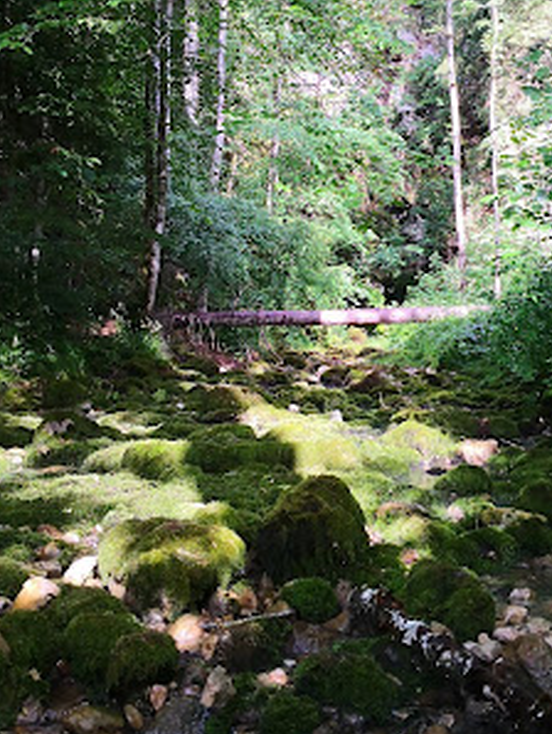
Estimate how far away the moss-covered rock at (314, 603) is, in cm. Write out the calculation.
Edge pixels: (282, 598), (339, 598)
Physical size: about 24.0 cm
Apparent size = 339 - 282 = 57 px
Focal length: about 760 px
Distance from the camera = focal length * physical size / apparent size = 760 * 24.0 / 57 = 320.0 cm
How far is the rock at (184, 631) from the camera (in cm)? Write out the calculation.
Edge pixels: (187, 613), (187, 653)
Physical size: about 16.0 cm
Apparent size = 653 - 613 = 40 px
Distance from the camera = focal length * physical size / apparent size = 760 * 16.0 / 40 = 304.0 cm
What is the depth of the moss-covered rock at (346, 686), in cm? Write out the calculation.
Edge pixels: (297, 666), (400, 697)
Physical size: about 37.2 cm
Apparent size = sqrt((400 - 297)^2 + (697 - 666)^2) = 108 px
Distance from the camera = focal length * physical size / apparent size = 760 * 37.2 / 108 = 261.8 cm
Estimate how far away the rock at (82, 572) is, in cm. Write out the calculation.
Edge pixels: (62, 574), (97, 574)
Physical size: about 15.8 cm
Apparent size = 97 - 62 = 35 px
Distance from the camera = focal length * physical size / apparent size = 760 * 15.8 / 35 = 343.1 cm
